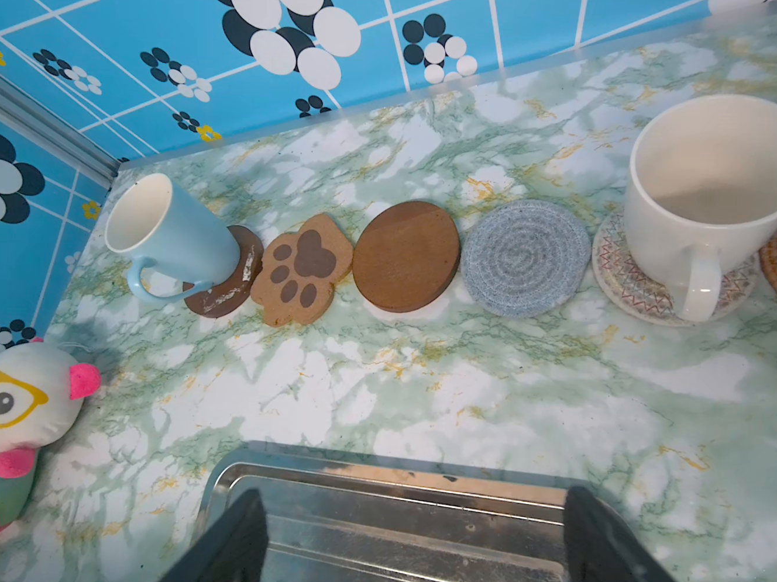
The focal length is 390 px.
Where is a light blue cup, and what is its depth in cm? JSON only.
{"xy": [172, 237], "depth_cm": 37.8}
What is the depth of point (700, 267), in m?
0.207
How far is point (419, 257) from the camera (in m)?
0.374
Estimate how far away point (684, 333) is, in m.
0.282
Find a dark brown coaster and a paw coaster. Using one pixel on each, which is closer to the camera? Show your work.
Dark brown coaster: pixel (406, 249), depth ≈ 38.2 cm
Paw coaster: pixel (309, 259), depth ≈ 42.9 cm
Comparison: 38.2 < 42.9
Closer to the camera: dark brown coaster
